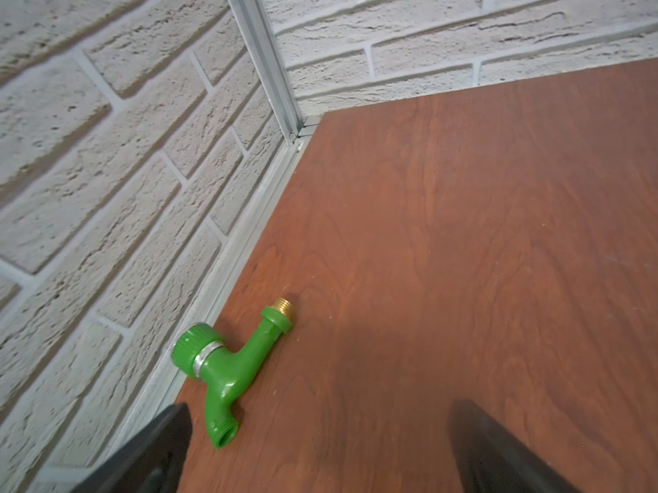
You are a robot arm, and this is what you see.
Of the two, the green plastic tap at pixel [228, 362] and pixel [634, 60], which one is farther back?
Pixel [634, 60]
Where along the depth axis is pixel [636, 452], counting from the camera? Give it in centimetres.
~14.1 cm
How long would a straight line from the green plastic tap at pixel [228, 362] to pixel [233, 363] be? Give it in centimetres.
~0.5 cm
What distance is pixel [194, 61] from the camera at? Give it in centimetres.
~32.7 cm
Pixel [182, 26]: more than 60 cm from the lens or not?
No
